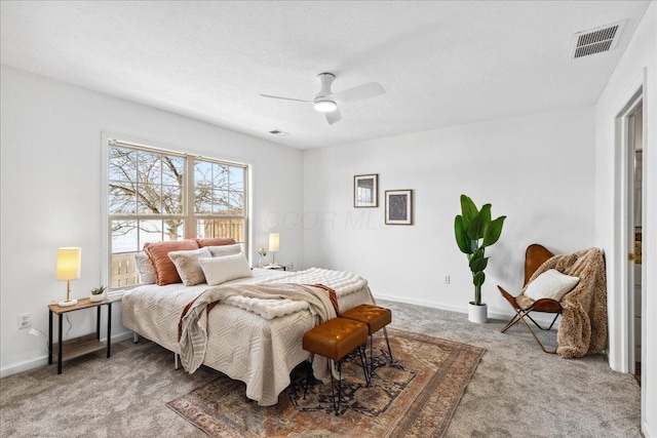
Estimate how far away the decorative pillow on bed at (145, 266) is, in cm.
338.1
